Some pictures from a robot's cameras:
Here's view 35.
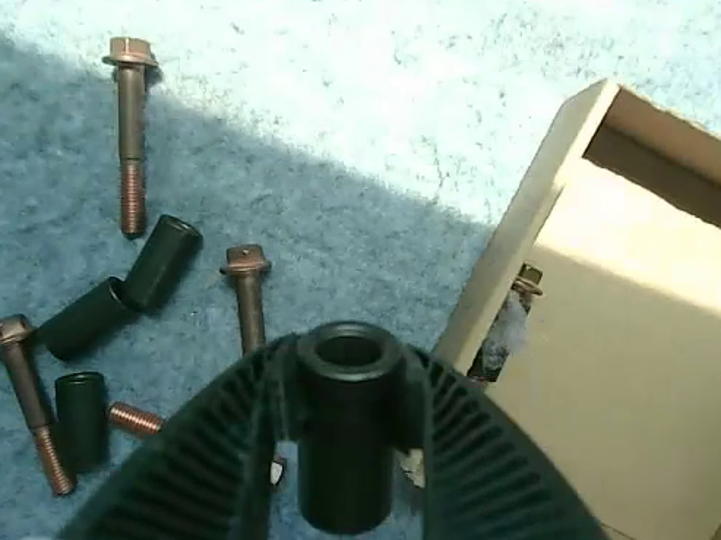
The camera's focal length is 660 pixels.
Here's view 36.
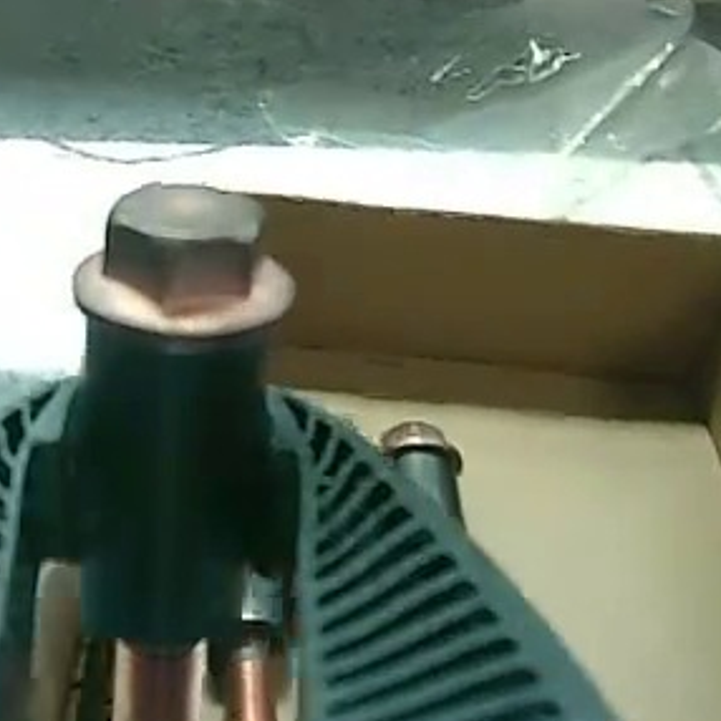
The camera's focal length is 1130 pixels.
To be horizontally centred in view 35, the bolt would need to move right.
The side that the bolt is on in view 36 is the left.
